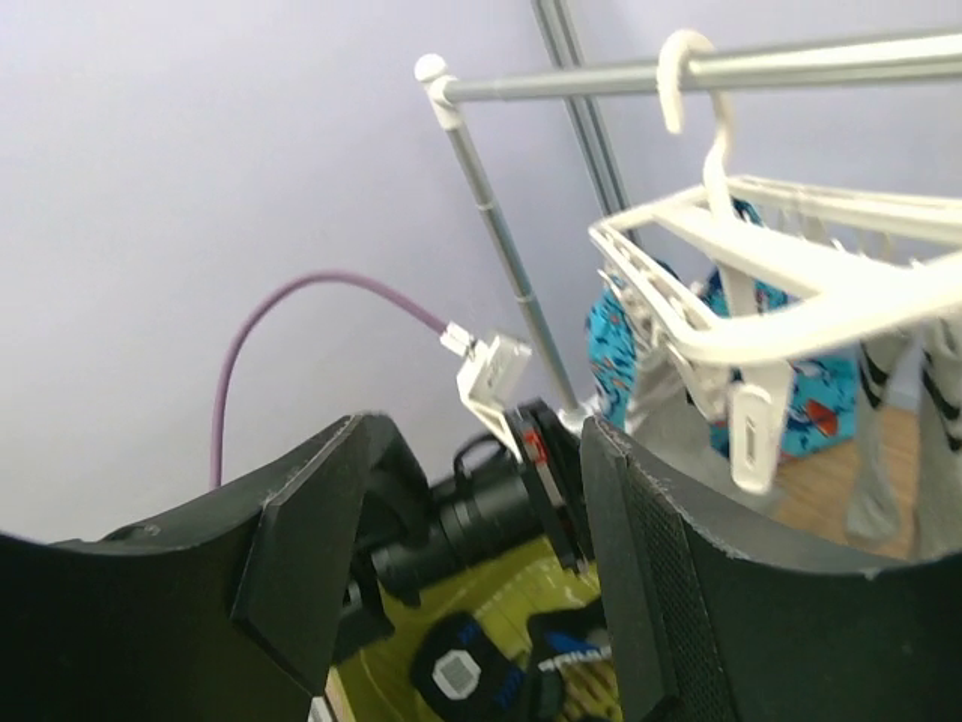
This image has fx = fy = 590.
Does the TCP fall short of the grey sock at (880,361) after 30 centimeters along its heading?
no
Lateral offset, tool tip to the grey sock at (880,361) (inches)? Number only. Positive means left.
-8.2
